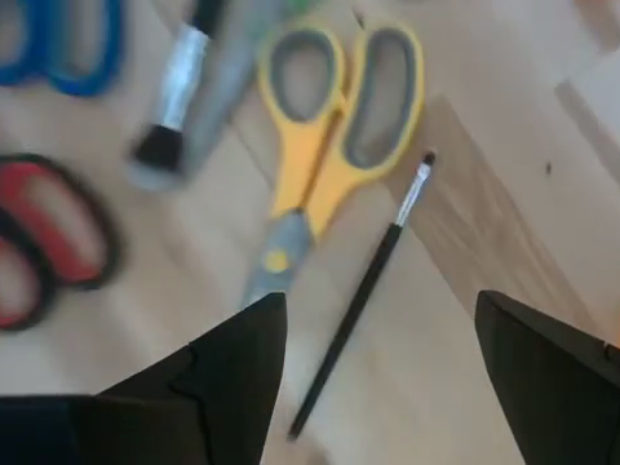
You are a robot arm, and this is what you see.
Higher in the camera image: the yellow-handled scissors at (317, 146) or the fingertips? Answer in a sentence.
The yellow-handled scissors at (317, 146) is higher in the camera image.

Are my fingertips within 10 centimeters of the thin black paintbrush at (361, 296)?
yes

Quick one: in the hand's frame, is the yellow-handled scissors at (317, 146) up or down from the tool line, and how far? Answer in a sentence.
The up/down offset of the yellow-handled scissors at (317, 146) from the tool axis, in the tool frame, is 30 millimeters up.

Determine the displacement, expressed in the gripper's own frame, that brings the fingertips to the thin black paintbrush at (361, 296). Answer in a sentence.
Using the gripper's own axes, the move from the fingertips to the thin black paintbrush at (361, 296) is 6 millimeters left, 34 millimeters down and 71 millimeters forward.

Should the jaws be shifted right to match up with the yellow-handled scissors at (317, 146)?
no

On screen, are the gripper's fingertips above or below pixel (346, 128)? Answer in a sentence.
The gripper's fingertips appear below pixel (346, 128) in the shot.

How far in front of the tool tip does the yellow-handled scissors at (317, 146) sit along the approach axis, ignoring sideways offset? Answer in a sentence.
The gripper's remaining advance to be level with the yellow-handled scissors at (317, 146) is 89 millimeters.

